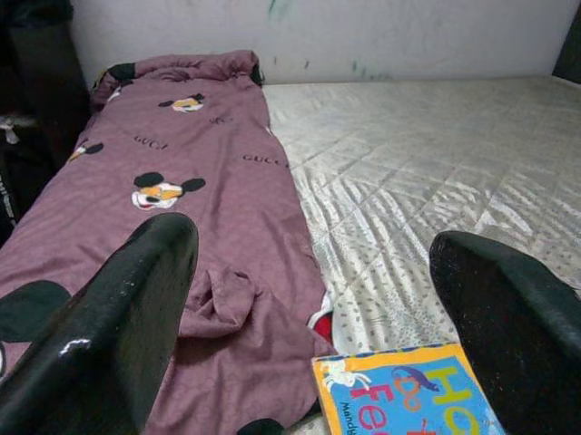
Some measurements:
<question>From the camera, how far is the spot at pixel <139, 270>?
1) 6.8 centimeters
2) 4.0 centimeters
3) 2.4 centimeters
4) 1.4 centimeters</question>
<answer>1)</answer>
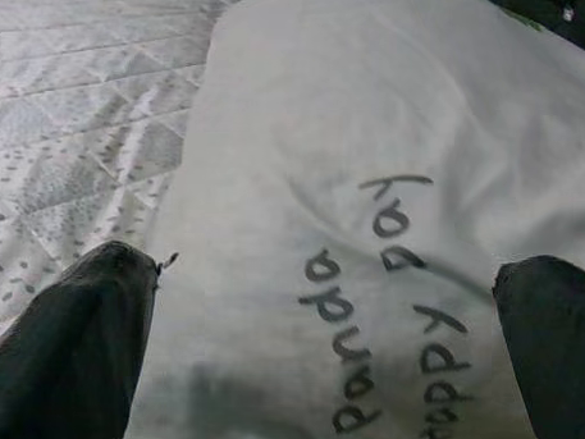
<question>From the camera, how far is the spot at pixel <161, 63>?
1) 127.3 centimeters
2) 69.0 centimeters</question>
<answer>2)</answer>
